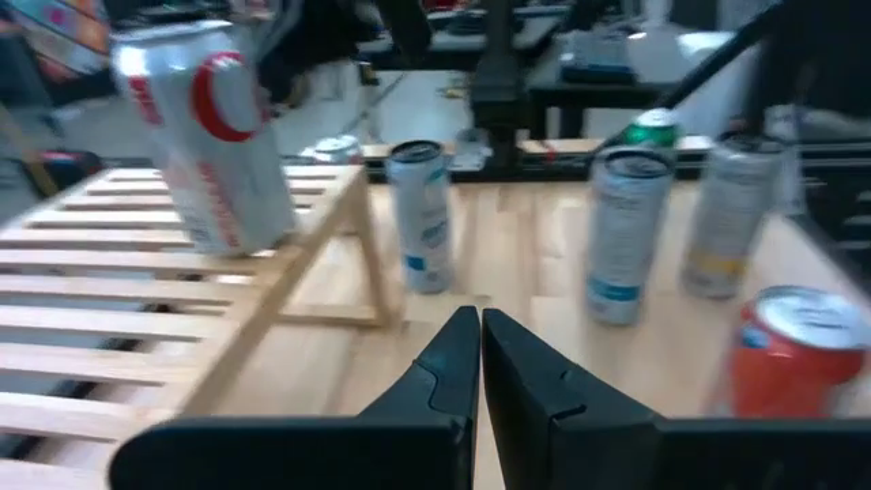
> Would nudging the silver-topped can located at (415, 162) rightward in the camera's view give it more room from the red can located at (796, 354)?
no
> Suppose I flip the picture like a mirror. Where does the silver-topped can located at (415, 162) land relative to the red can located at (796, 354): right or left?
right
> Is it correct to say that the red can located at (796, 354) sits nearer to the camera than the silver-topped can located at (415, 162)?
yes
